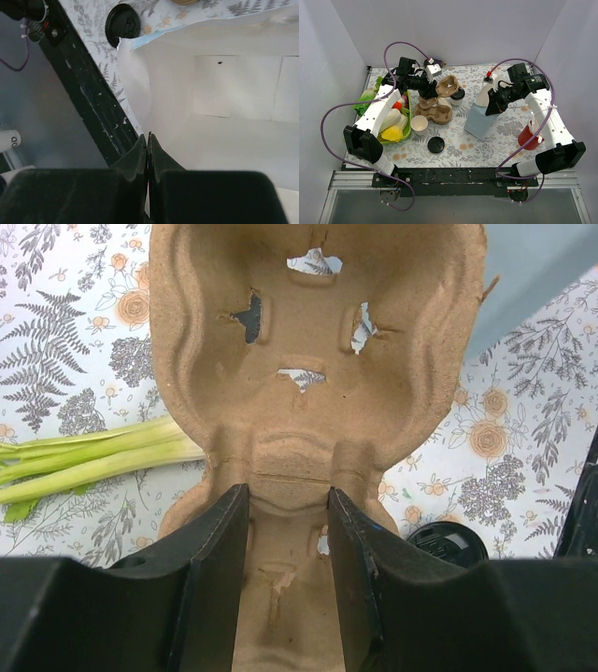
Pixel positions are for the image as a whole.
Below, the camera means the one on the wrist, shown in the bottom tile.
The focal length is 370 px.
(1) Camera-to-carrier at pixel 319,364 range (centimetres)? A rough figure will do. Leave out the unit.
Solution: 16
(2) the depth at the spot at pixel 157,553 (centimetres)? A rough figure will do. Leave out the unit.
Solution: 8
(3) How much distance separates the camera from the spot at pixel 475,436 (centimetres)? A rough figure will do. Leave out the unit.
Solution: 39
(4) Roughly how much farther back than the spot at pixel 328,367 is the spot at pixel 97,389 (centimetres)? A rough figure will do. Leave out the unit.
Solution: 23
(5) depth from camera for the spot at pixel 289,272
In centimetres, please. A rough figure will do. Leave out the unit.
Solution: 15
